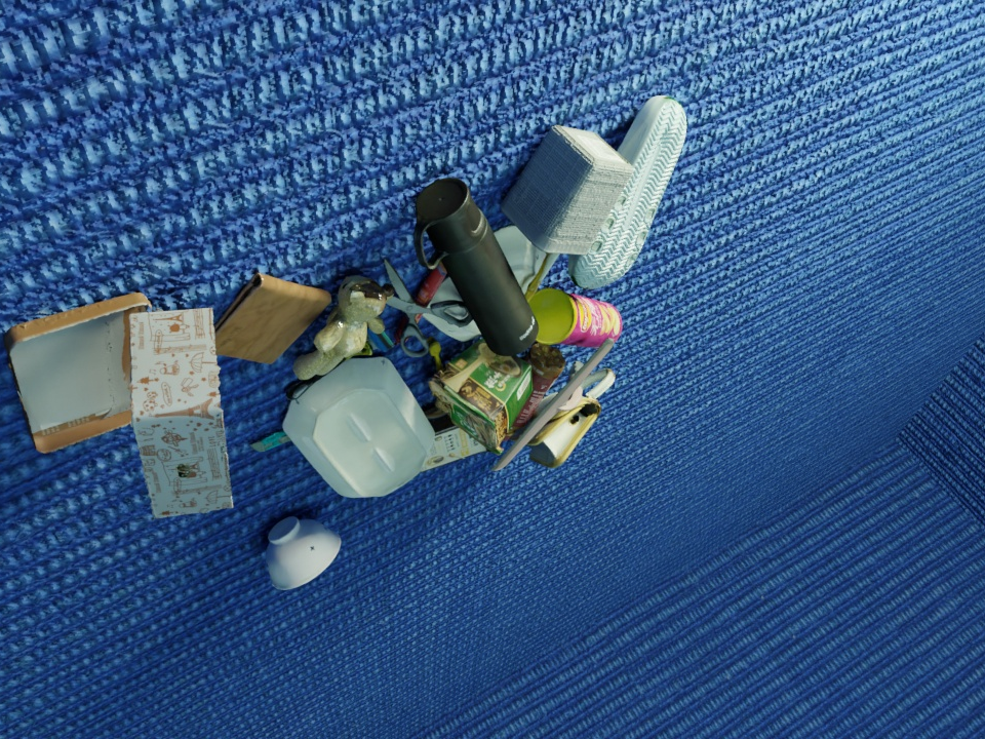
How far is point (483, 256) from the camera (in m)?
1.02
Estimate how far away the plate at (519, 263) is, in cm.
117.8
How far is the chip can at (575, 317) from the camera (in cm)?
127.0
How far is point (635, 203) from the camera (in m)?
1.09
